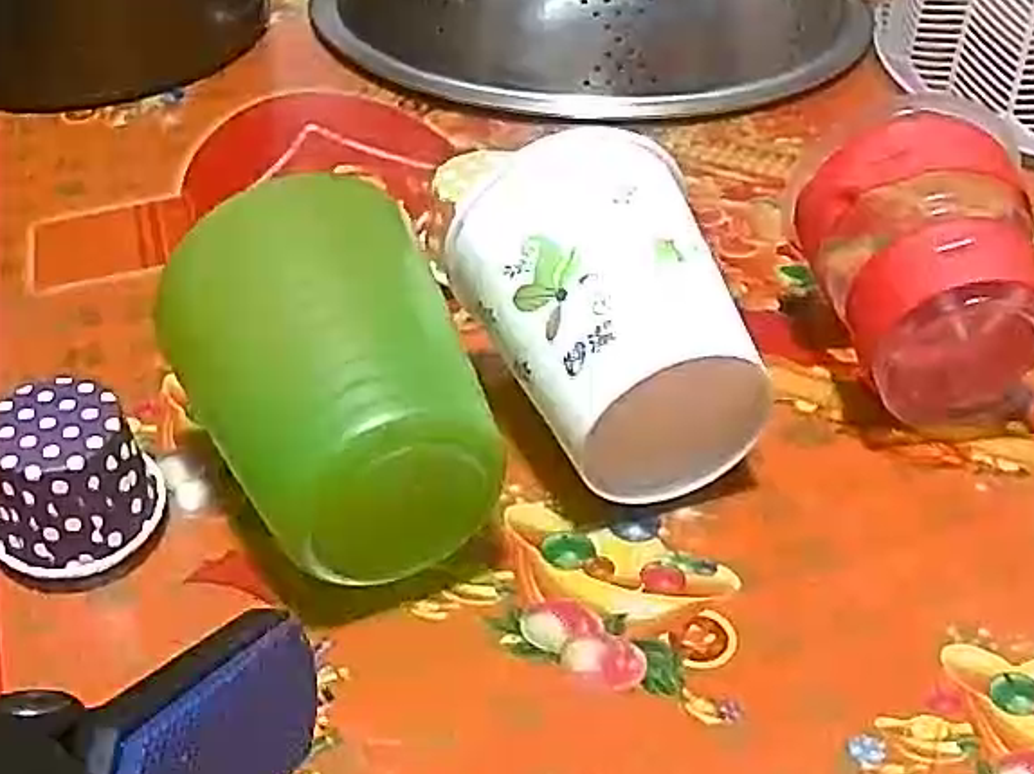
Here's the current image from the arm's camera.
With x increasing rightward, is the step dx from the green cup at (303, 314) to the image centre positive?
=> yes
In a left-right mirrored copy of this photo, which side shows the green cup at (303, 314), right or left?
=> right
